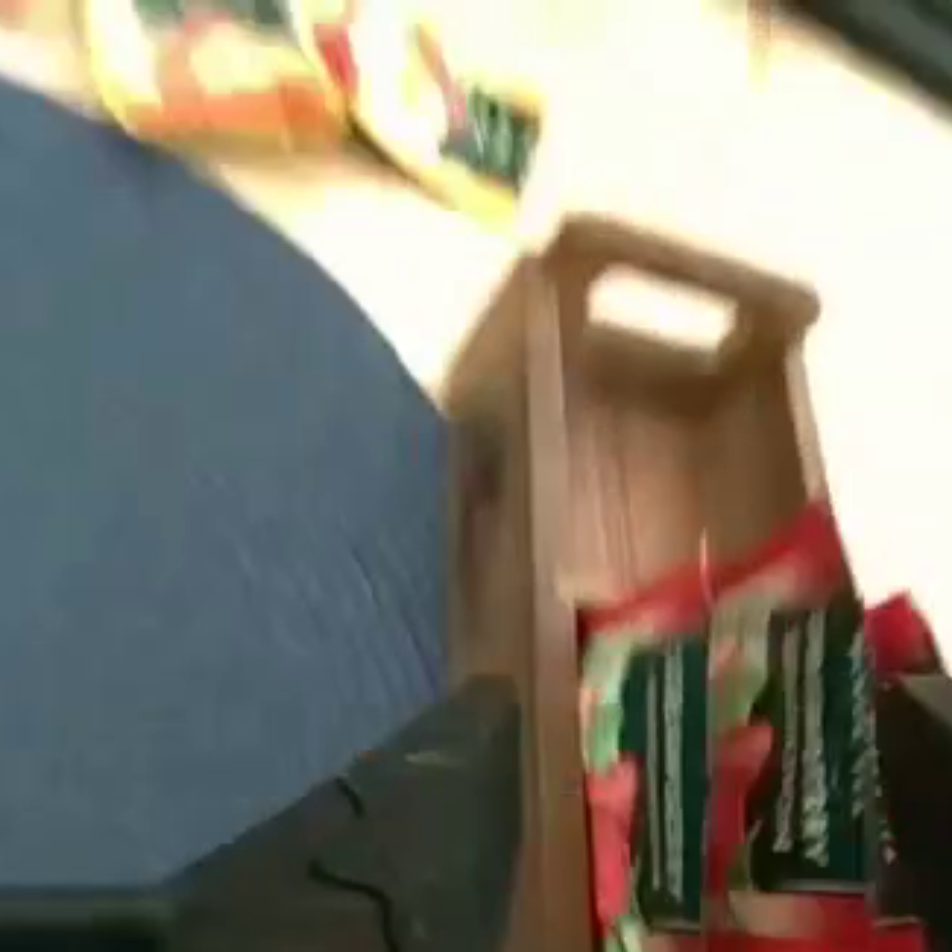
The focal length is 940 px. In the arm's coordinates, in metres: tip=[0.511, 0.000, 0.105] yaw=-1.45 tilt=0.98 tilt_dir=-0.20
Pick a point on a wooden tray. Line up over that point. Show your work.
Wooden tray: pixel (637, 437)
Where the gripper would land: (442, 866)
Error right in the picture ≈ 0.039 m
Error up in the picture ≈ 0.110 m
Picture right, in the arm's axes = (cos(yaw), sin(yaw)) = (cos(-1.45), sin(-1.45)) = (0.121, -0.993)
Picture up, in the arm's axes = (-sin(yaw), cos(yaw)) = (0.993, 0.121)
Move = error right · picture right + error up · picture up = 0.039 · (0.121, -0.993) + 0.110 · (0.993, 0.121) = (0.114, -0.025) m
New position = tip + move = (0.511, 0.000) + (0.114, -0.025) = (0.625, -0.025) m
Distance to move = √(0.114² + (-0.025)²) = 0.117 m
Lined up to begin with (within 0.02 m)? 0.117 ≥ 0.02, so no
